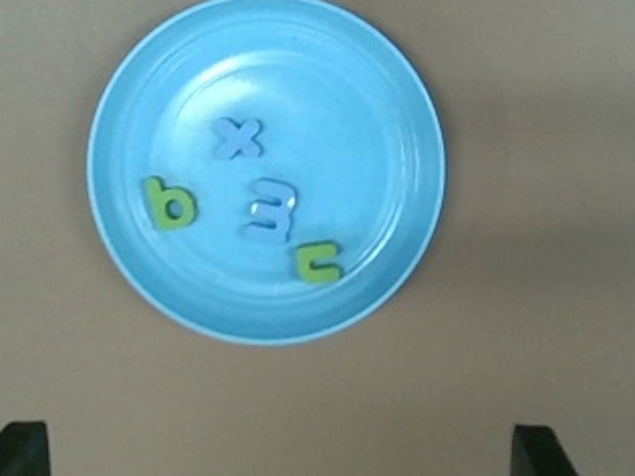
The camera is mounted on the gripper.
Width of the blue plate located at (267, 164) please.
It's about 20 centimetres across.
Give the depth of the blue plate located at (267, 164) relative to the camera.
Roughly 46 centimetres.
